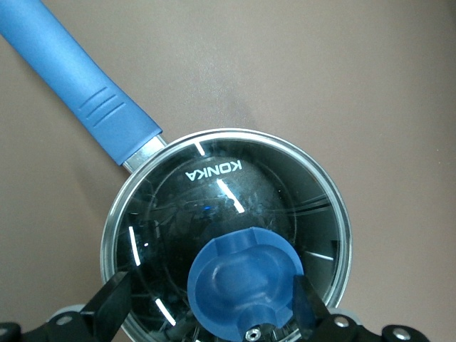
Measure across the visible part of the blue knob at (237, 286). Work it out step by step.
Real size ≈ 6.0 cm
Edges: (189, 303), (301, 264)
Apparent size = √((301 − 189)² + (303 − 264)²) = 119 px
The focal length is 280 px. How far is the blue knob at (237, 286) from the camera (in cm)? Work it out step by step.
Distance from the camera = focal length × real size / apparent size = 280 × 6.0 / 119 = 14.1 cm
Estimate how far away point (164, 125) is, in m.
0.263
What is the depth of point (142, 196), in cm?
18.3
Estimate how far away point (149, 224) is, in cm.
18.8
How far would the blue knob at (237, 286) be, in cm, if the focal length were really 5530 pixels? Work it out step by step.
Distance from the camera = focal length × real size / apparent size = 5530 × 6.0 / 119 = 278.8 cm
